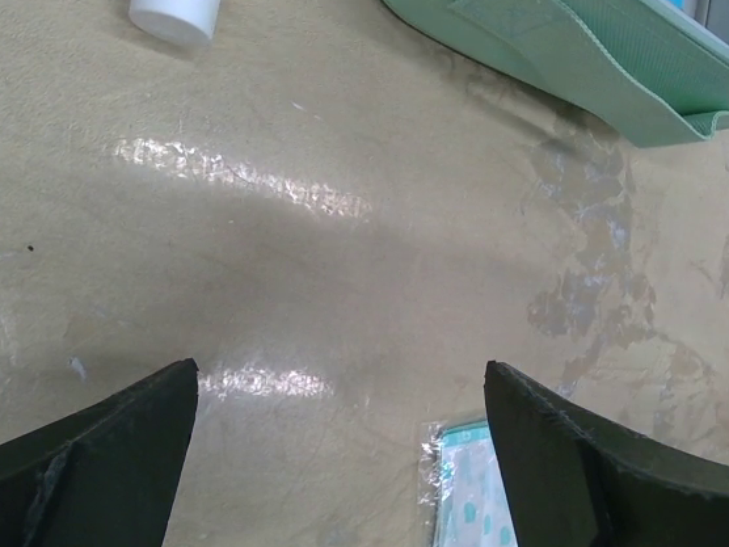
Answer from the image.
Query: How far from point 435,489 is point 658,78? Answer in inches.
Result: About 8.6 in.
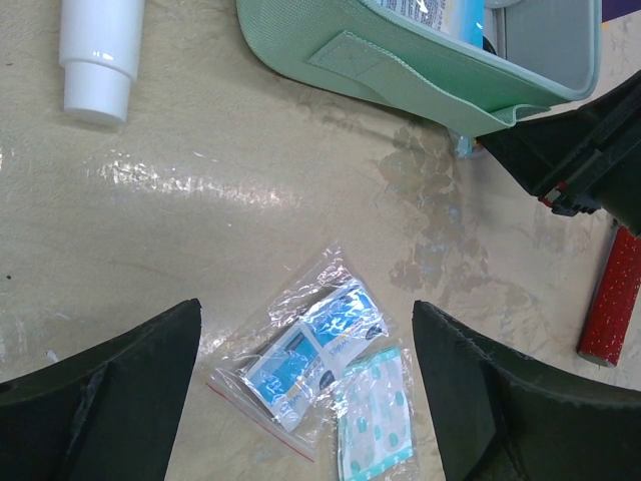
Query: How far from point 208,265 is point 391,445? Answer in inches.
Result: About 7.8 in.
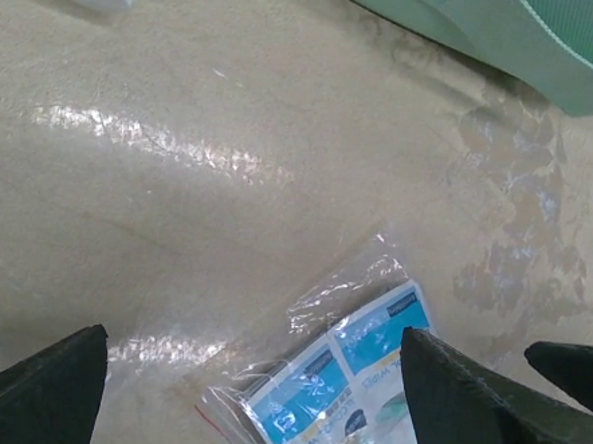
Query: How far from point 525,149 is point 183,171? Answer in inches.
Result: About 8.1 in.
